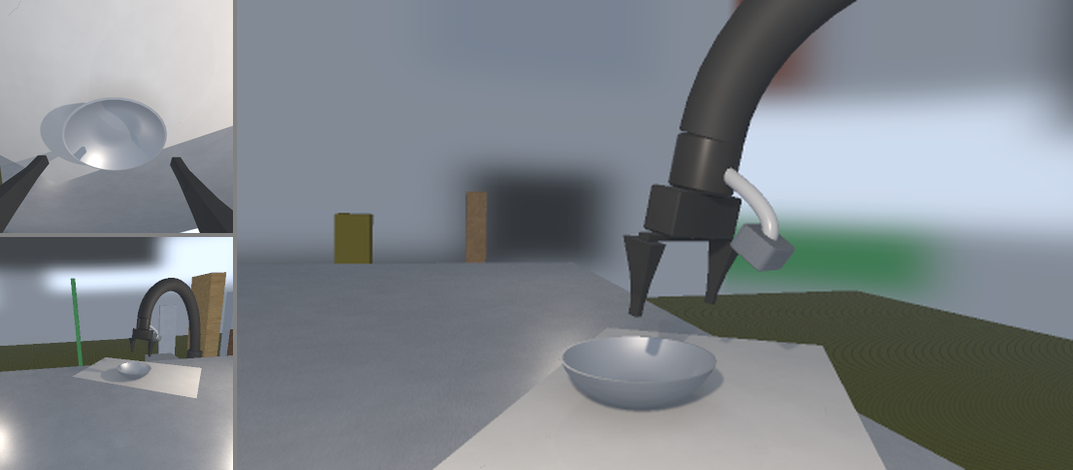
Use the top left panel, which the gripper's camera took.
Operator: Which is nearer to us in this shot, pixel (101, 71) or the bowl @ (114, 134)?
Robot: pixel (101, 71)
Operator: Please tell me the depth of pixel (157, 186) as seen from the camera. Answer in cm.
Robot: 34.0 centimeters
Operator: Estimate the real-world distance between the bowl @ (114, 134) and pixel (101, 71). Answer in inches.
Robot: 4.5 inches
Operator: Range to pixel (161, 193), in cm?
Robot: 37.2 centimeters
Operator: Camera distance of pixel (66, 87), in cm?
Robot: 15.5 centimeters
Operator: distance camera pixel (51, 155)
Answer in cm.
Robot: 24.8 centimeters
